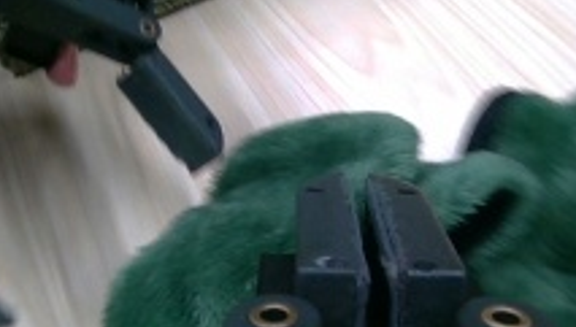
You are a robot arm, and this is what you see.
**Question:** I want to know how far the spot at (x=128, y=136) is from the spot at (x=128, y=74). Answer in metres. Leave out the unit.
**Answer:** 0.061

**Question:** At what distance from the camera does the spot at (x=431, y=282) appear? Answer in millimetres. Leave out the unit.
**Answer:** 74

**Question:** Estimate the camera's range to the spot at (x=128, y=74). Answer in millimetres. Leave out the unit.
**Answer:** 197

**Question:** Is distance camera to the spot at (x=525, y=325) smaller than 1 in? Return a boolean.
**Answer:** False

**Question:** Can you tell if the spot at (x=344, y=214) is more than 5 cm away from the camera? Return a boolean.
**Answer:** True

